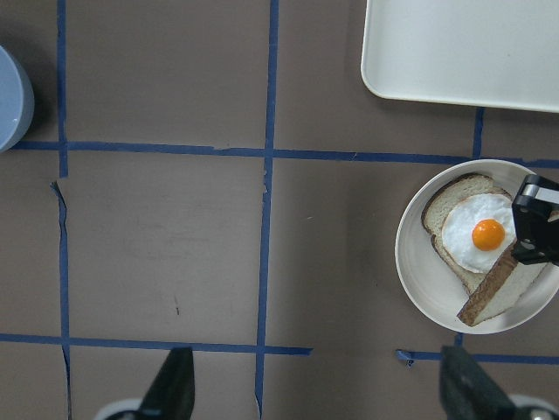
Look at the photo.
- What is the separation between the fingertips and the plate @ (433,288)?
- 36.2 cm
- Along the approach direction, how far must the gripper still advance to reach the bread @ (470,184)?
- 30.5 cm
- The bread @ (470,184): lateral and vertical shift needed to align the TCP?
- Right by 19.7 cm and up by 5.4 cm
